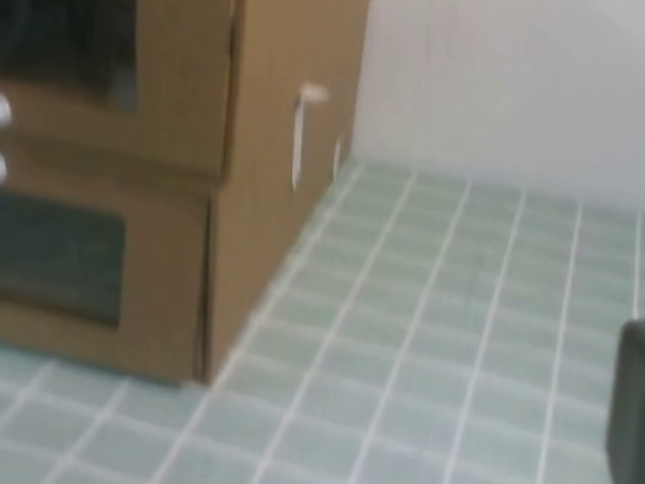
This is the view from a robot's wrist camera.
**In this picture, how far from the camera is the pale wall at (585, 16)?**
Its depth is about 74 cm.

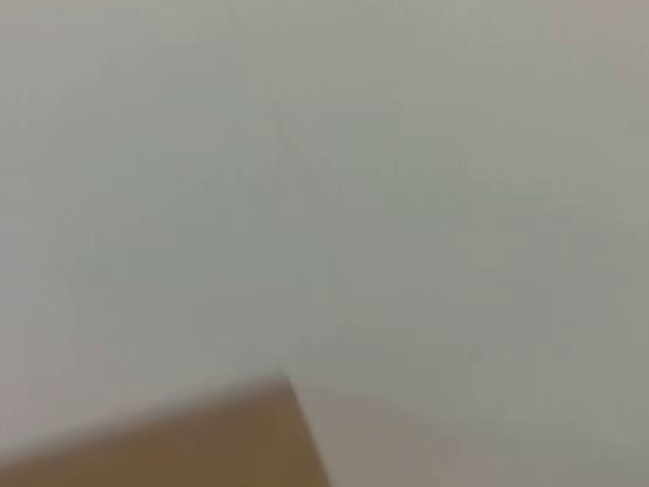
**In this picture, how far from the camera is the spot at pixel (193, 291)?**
Its depth is about 69 cm.

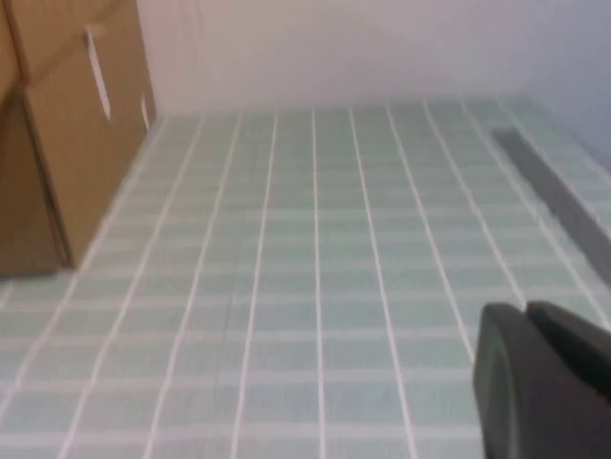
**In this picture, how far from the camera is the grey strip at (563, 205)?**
Its depth is about 53 cm.

